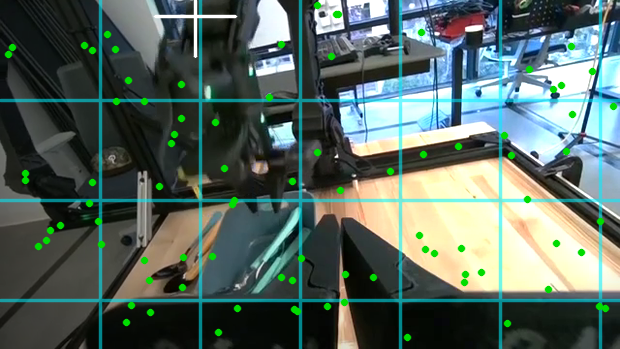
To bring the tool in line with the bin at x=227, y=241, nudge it left.
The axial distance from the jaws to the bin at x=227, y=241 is 0.31 m.
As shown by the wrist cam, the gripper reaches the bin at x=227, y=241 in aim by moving down.
